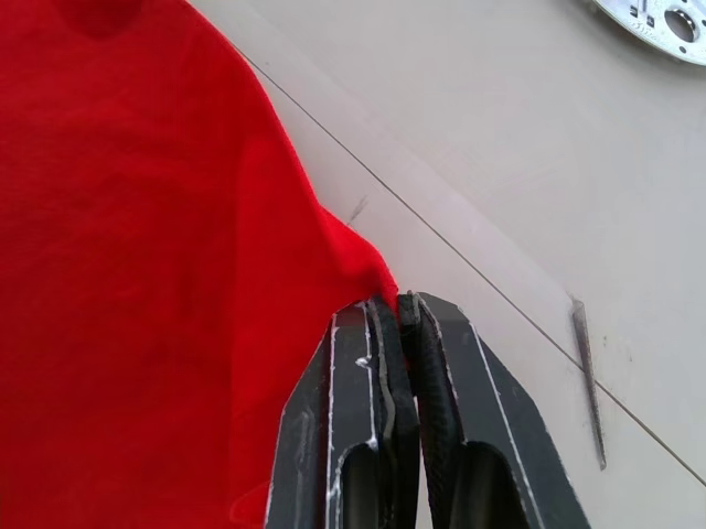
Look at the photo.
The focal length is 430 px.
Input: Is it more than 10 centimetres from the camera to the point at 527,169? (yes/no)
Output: yes
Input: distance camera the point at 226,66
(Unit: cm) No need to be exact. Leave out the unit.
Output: 15
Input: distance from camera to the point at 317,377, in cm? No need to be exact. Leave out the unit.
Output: 7
